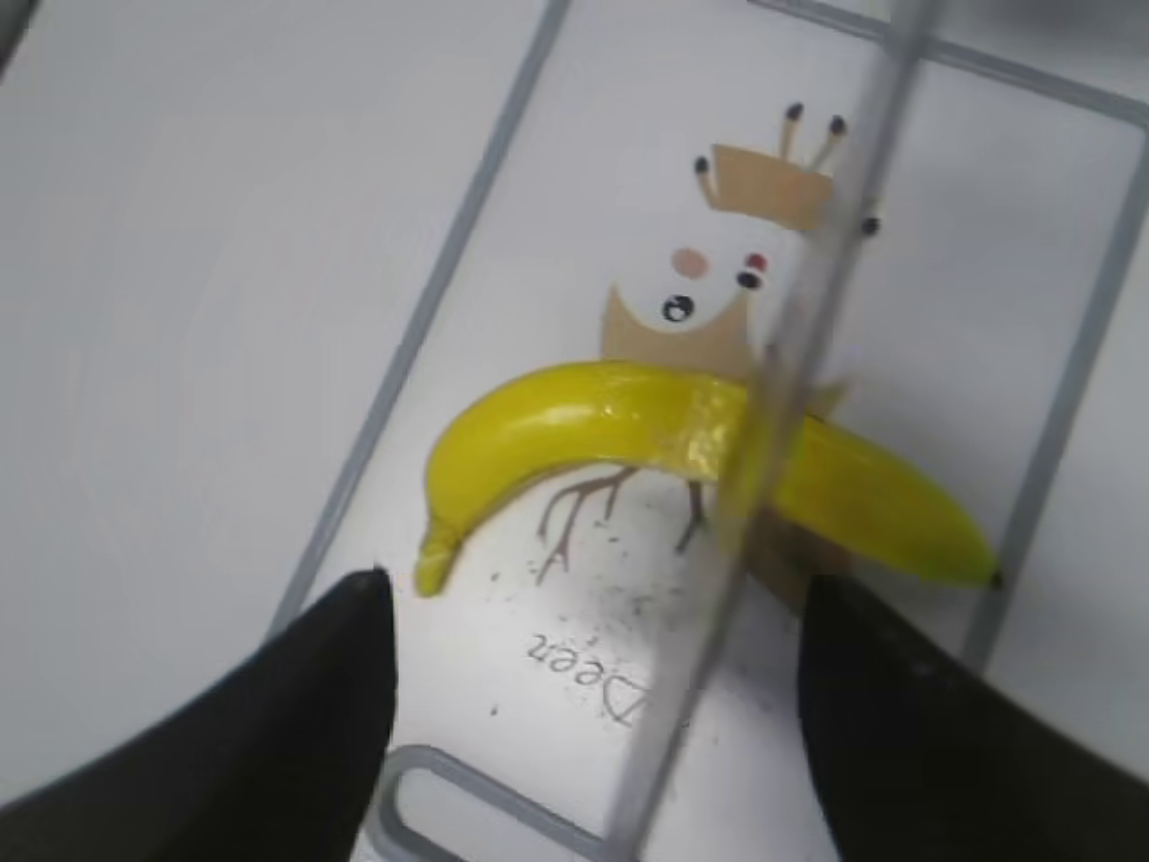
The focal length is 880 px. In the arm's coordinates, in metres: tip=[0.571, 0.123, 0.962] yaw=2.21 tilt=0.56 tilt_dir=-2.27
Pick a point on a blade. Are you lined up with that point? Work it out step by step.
Blade: pixel (790, 360)
Spot straight below the gripper: (665, 602)
Error right in the picture ≈ 0.045 m
Error up in the picture ≈ 0.082 m
Picture right, in the arm's axes = (cos(yaw), sin(yaw)) = (cos(2.21), sin(2.21)) = (-0.597, 0.803)
Picture up, in the arm's axes = (-sin(yaw), cos(yaw)) = (-0.803, -0.597)
Move = error right · picture right + error up · picture up = 0.045 · (-0.597, 0.803) + 0.082 · (-0.803, -0.597) = (-0.093, -0.013) m
New position = tip + move = (0.571, 0.123) + (-0.093, -0.013) = (0.478, 0.110) m
Distance to move = √((-0.093)² + (-0.013)²) = 0.094 m
Lined up (within 0.02 m)? 0.094 ≥ 0.02, so no
